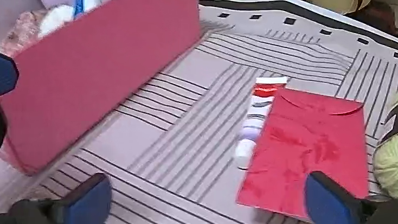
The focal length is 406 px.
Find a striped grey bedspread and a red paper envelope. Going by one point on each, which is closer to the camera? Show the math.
Striped grey bedspread: at (190, 146), depth: about 35.9 cm
Red paper envelope: at (306, 146), depth: about 31.1 cm
Comparison: 31.1 < 35.9
Closer to the camera: red paper envelope
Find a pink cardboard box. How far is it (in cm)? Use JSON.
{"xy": [103, 61], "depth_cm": 37.2}
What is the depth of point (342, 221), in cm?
10.6
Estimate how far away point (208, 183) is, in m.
0.322
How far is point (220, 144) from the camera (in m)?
0.361
